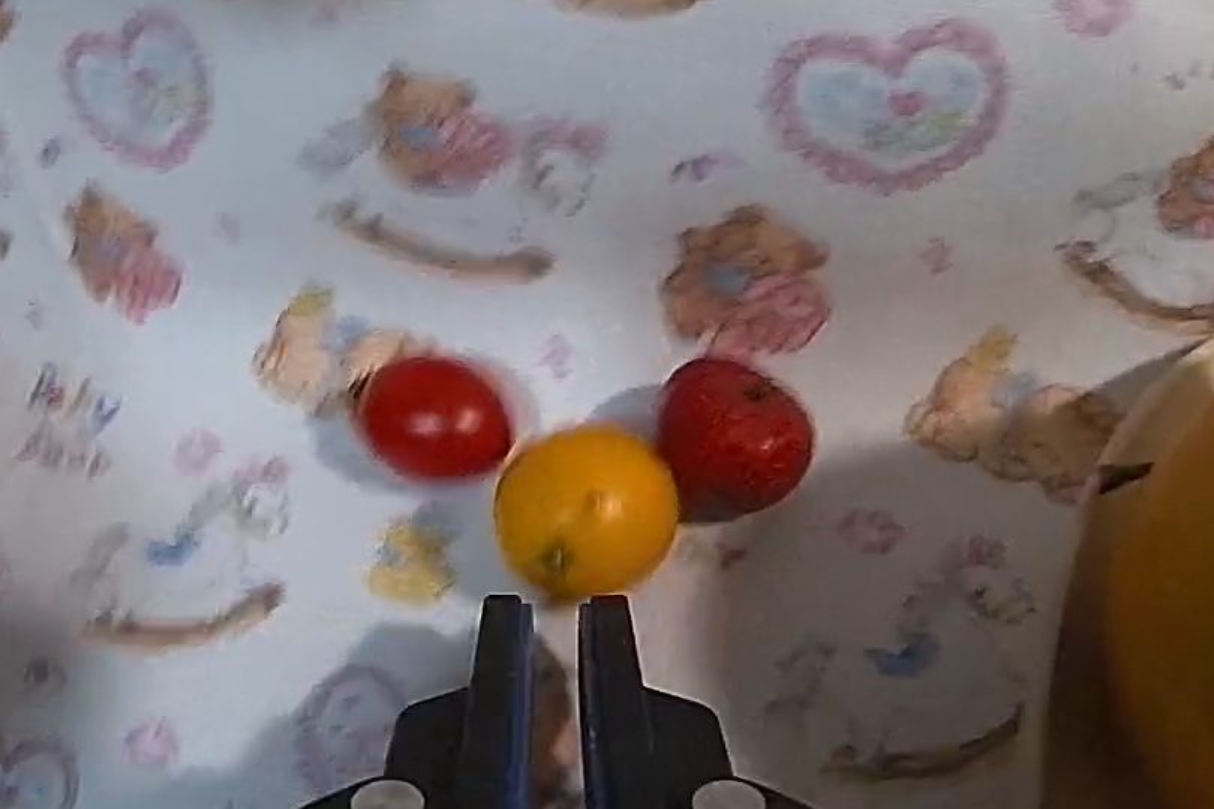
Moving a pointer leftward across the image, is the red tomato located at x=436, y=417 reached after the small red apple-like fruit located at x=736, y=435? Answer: yes
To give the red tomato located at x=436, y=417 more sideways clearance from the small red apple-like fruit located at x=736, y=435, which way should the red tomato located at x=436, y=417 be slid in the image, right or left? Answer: left
